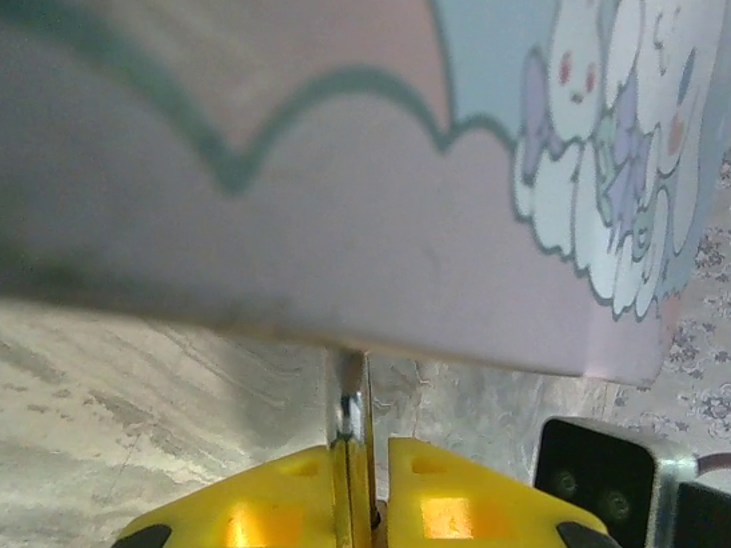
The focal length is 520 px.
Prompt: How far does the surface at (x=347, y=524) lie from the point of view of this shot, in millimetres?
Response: 63 millimetres.

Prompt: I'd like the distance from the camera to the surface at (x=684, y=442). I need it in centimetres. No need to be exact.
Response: 54 centimetres.

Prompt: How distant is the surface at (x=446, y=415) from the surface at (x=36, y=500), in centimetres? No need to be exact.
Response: 17 centimetres.

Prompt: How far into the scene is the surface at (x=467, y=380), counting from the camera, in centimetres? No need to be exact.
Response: 24 centimetres.

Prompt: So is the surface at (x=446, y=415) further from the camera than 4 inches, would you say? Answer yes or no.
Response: Yes.

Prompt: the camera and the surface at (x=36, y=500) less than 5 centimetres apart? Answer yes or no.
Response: No.

